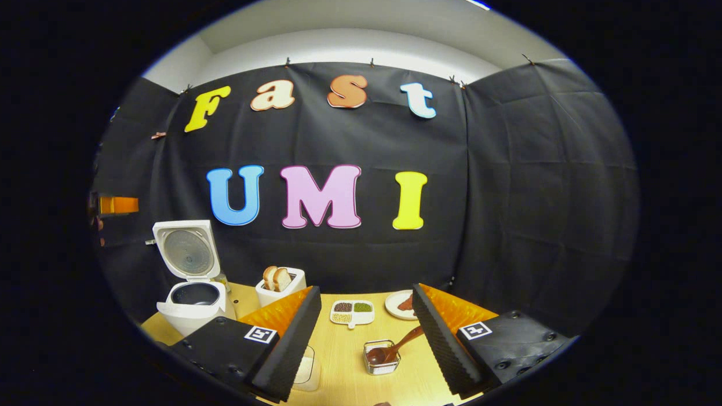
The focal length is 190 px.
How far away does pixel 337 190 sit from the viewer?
0.818 metres

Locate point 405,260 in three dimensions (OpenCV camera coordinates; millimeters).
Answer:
(221, 326, 879)

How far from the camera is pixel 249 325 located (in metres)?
0.065

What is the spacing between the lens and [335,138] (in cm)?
81.0

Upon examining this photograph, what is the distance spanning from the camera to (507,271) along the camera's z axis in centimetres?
60.5

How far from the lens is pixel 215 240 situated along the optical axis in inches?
28.08

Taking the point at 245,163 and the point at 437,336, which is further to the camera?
the point at 245,163

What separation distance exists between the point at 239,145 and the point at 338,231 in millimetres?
681

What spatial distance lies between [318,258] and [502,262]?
874 mm

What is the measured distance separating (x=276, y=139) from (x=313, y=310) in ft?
2.871

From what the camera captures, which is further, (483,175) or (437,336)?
(483,175)

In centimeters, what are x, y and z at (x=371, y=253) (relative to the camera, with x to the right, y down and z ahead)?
(5.0, 26.8, 84.9)

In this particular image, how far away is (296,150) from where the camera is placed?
799mm

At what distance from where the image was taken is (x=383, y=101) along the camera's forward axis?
2.728 feet

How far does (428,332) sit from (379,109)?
97.6 centimetres

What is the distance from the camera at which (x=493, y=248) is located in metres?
0.718

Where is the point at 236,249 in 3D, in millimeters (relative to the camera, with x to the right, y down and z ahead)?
(-622, 259, 752)

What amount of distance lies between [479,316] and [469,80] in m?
1.596

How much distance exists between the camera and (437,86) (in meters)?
0.881

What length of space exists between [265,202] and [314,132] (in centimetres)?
42.7
